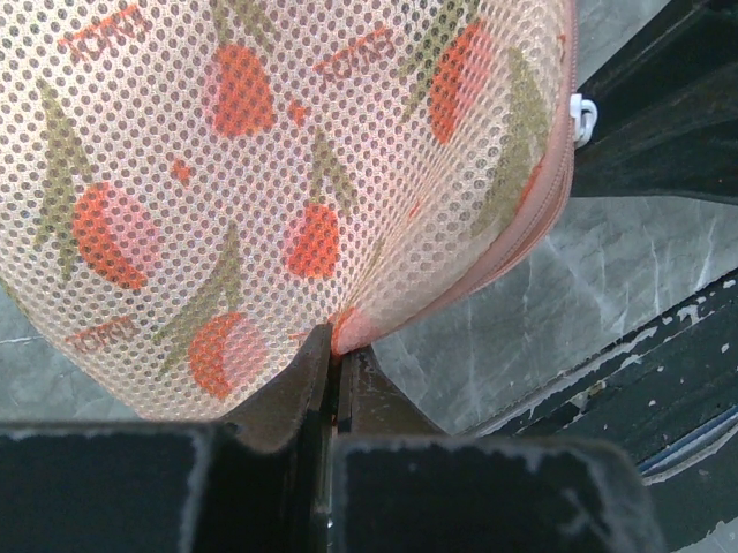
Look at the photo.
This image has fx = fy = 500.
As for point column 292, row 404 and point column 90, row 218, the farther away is point column 90, row 218.
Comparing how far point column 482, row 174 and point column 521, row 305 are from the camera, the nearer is point column 482, row 174.
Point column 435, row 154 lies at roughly 5 inches from the camera.
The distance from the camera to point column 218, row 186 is 5 inches.
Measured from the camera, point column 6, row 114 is 5 inches away.
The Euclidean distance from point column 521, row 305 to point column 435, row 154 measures 4 inches.
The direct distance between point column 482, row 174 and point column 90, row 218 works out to 4 inches.
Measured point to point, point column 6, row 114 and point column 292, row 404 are 4 inches apart.
